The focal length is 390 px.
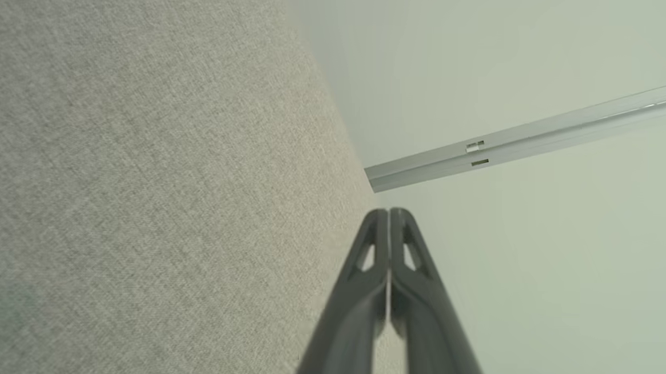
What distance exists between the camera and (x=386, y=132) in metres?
0.750

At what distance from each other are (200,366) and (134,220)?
0.226 ft

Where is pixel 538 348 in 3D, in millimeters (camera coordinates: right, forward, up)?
(523, 931, -414)

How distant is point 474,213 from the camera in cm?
78.6

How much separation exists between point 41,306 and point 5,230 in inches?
1.02

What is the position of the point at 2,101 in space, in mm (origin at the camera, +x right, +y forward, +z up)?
(-105, 134, 27)

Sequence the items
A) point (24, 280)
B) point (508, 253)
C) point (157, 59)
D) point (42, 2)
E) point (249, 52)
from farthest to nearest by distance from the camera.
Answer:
point (508, 253)
point (249, 52)
point (157, 59)
point (42, 2)
point (24, 280)

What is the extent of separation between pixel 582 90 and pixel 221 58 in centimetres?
58.4

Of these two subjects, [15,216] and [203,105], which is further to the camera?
[203,105]

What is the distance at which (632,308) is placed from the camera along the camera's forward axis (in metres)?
0.782

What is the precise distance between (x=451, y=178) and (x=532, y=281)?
31.7 centimetres

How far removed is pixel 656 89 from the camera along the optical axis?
554mm

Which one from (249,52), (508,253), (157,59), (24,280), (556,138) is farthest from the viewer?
(508,253)

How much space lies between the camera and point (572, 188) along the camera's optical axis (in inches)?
27.00

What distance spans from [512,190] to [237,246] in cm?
65.3

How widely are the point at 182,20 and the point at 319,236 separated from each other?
16.1 centimetres

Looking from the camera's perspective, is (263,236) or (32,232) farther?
(263,236)

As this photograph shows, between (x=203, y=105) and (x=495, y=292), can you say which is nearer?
(x=203, y=105)

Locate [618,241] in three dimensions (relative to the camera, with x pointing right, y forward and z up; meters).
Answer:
(0.563, 0.710, -0.108)

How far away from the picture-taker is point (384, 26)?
0.636m

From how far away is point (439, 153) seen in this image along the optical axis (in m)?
0.739

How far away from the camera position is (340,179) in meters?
0.358

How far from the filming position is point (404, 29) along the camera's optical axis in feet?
2.061
